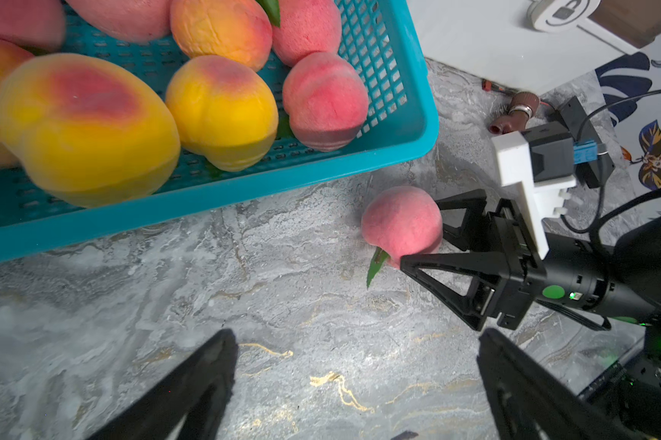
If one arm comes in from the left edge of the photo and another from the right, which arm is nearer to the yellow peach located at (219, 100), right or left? left
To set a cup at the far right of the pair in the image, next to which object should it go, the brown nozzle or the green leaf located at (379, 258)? the brown nozzle
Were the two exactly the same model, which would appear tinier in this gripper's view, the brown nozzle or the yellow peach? the brown nozzle
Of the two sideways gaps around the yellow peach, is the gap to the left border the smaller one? yes
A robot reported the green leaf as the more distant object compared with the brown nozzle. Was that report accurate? no
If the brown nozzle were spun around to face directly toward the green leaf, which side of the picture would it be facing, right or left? left
